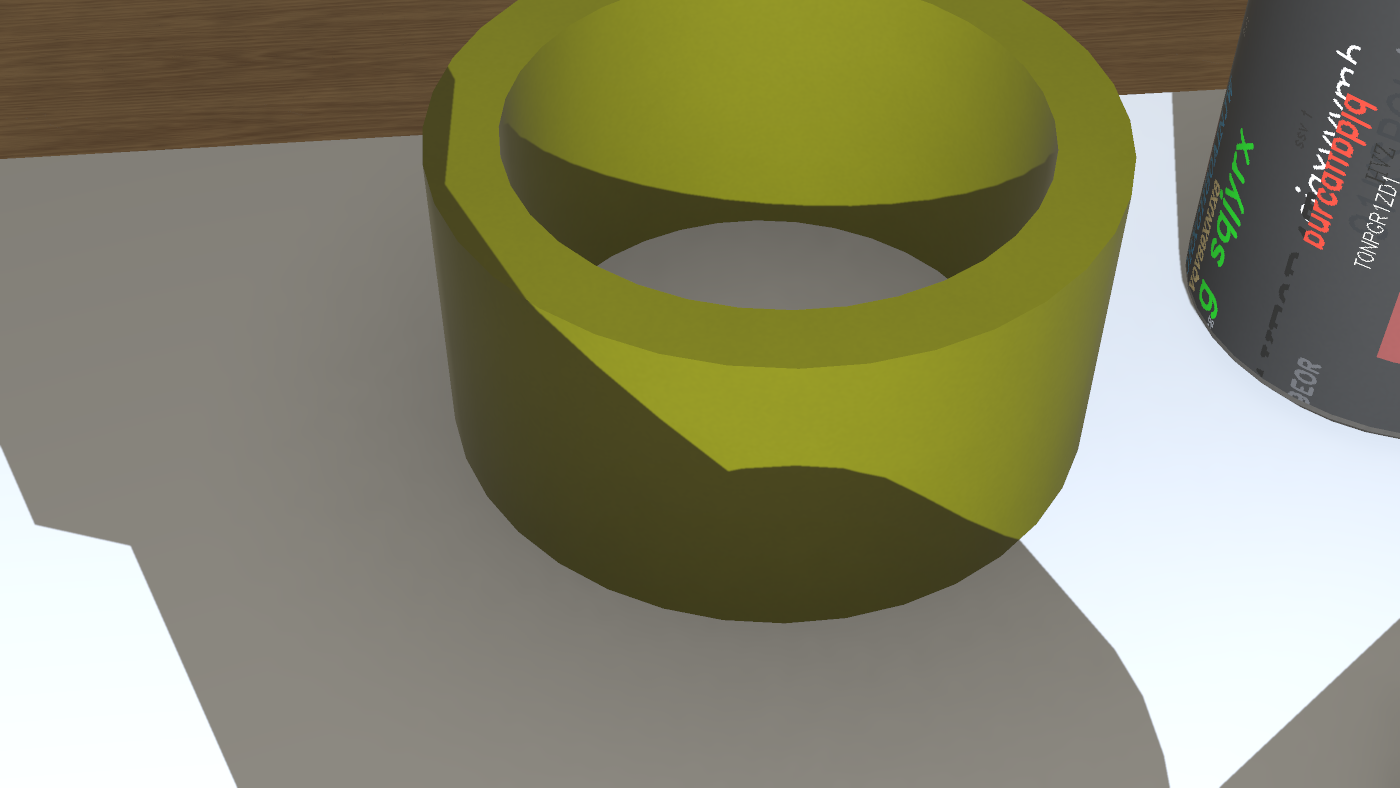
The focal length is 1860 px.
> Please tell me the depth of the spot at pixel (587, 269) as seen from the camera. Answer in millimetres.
232 millimetres.
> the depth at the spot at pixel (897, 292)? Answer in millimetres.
301 millimetres.
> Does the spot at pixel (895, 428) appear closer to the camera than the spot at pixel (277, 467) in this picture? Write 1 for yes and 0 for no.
1
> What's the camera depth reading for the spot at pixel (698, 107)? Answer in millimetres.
296 millimetres.
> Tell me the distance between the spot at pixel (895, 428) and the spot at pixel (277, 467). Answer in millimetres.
97 millimetres.
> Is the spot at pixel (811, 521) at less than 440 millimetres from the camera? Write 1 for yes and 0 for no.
1
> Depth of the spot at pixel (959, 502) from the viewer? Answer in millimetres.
245 millimetres.
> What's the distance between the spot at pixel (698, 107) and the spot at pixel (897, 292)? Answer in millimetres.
44 millimetres.
